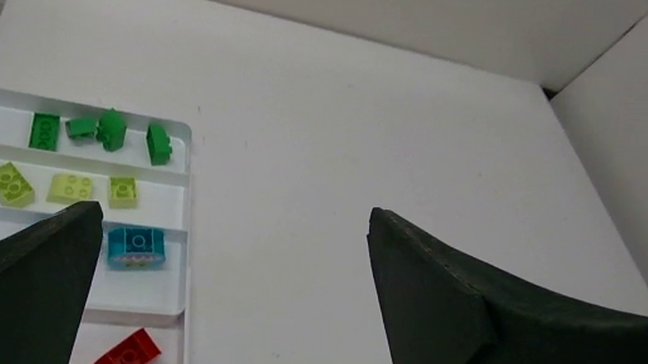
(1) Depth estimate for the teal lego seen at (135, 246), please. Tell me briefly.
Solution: Maybe 53.1 cm.
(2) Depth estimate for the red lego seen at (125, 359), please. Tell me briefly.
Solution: Maybe 47.7 cm.
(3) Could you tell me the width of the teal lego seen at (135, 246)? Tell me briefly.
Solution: roughly 6.2 cm
